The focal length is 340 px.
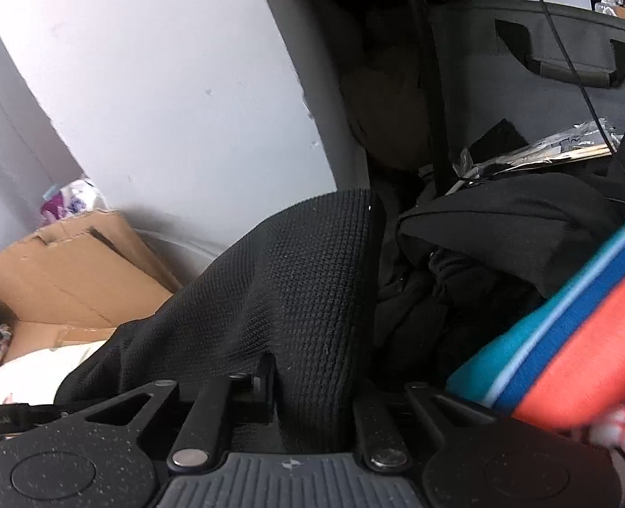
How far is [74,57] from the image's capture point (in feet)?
0.633

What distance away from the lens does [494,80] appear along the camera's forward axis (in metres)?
0.315

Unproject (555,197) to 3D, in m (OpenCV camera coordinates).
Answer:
(0.141, -0.036, 0.159)

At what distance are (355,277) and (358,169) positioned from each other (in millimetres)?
356

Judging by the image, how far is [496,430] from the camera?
0.060 metres

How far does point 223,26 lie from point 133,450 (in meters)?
0.240

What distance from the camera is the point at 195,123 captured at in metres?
0.244

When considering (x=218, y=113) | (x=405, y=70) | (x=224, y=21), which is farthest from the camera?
(x=405, y=70)

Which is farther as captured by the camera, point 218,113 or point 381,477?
point 218,113

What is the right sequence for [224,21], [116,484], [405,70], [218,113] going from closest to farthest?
[116,484] → [224,21] → [218,113] → [405,70]

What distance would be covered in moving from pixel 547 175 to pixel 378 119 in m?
0.341

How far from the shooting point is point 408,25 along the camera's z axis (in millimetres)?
435

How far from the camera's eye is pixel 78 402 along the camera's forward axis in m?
0.162

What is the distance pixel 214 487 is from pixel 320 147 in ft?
0.795

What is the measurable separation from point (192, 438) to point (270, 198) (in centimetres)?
24.8

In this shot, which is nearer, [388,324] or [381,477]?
[381,477]

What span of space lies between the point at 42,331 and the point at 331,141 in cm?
71.9

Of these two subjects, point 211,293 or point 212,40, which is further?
point 212,40

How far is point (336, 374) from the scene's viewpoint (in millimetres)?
83

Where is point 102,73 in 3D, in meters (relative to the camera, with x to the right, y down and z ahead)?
(-0.166, -0.151, 0.208)

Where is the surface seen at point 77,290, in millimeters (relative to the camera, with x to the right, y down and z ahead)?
(-323, 44, 387)

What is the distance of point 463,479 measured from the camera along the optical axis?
4.7cm

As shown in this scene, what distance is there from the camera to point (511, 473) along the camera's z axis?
0.046 meters
